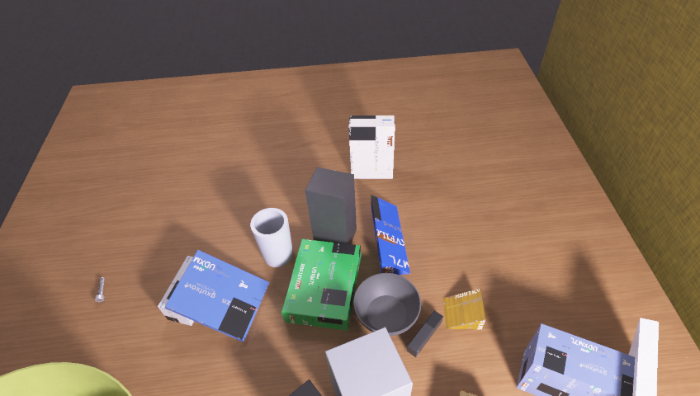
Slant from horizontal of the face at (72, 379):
81°
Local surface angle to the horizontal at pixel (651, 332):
14°
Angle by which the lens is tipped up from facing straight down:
41°
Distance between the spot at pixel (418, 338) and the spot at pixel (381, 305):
7.1 centimeters
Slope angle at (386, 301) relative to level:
0°
